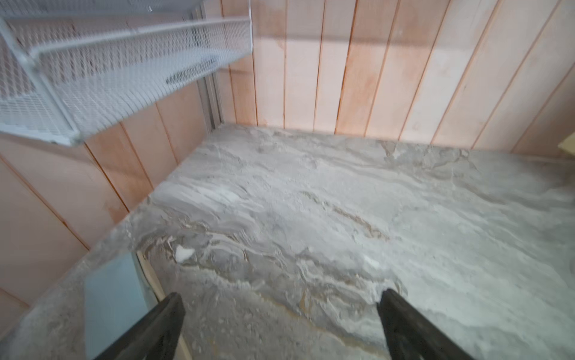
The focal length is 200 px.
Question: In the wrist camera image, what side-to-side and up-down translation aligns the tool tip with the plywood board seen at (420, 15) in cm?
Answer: 21.5 cm right, then 16.6 cm up

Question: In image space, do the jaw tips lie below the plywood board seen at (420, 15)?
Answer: yes

